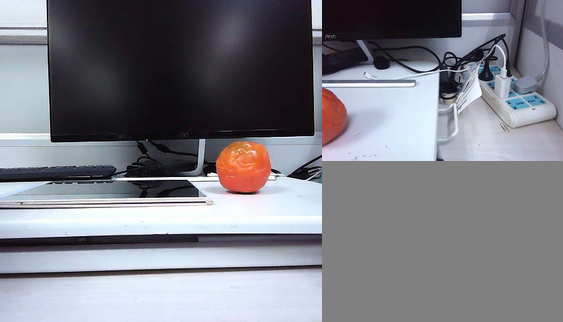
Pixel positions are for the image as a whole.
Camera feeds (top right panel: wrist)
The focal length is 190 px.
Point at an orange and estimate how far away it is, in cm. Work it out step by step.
Location: (327, 115)
Edge pixels: (330, 90), (330, 141)
Size in the image = 141 - 90 = 51 px
Real size: about 6.7 cm
Distance = focal length * real size / size in the image = 190 * 6.7 / 51 = 25.0 cm
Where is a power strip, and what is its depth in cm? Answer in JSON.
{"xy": [518, 101], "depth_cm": 38.1}
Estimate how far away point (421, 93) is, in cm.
37.0
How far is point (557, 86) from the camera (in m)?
0.379
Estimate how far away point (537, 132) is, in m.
0.353
